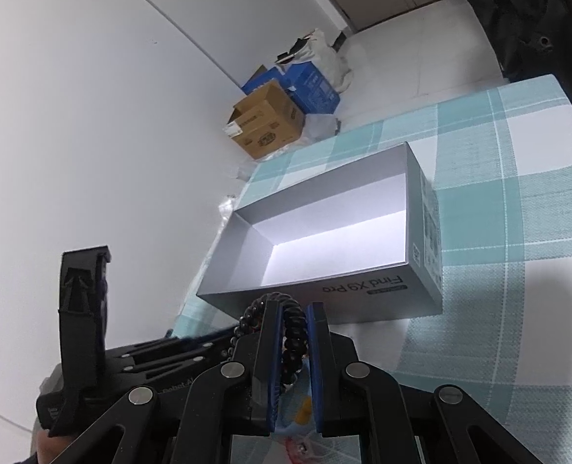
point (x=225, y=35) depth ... 131 cm
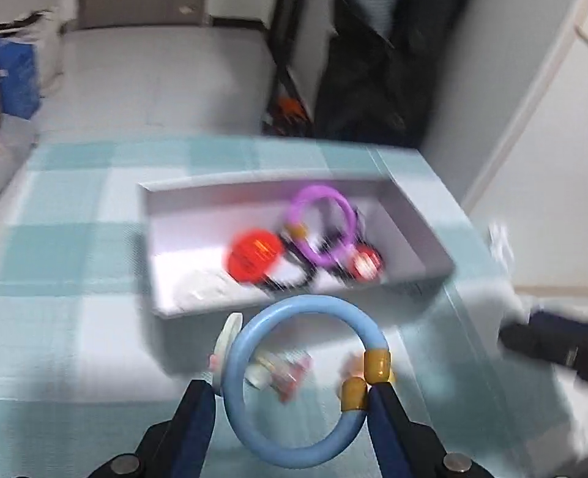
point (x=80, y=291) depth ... 22 cm
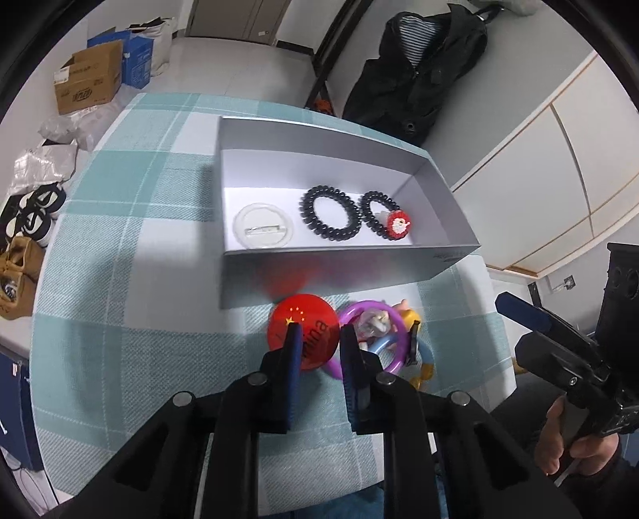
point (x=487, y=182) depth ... 42 cm
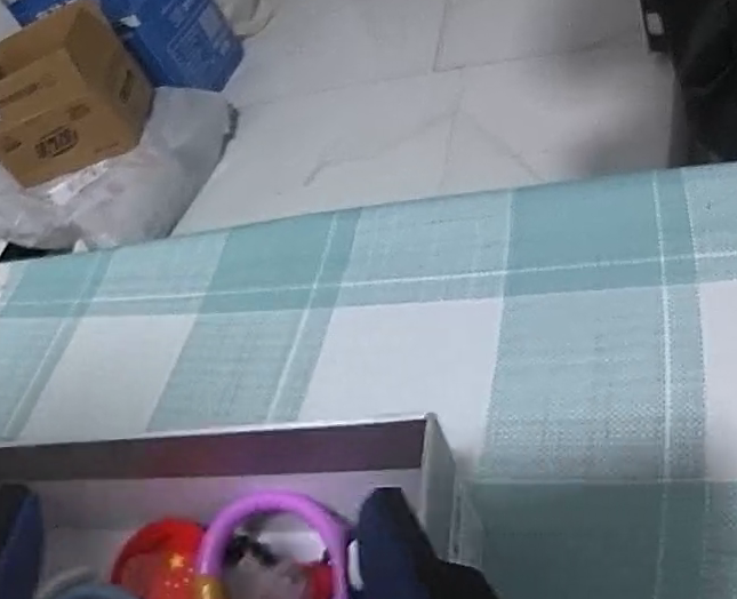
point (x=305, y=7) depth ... 154 cm
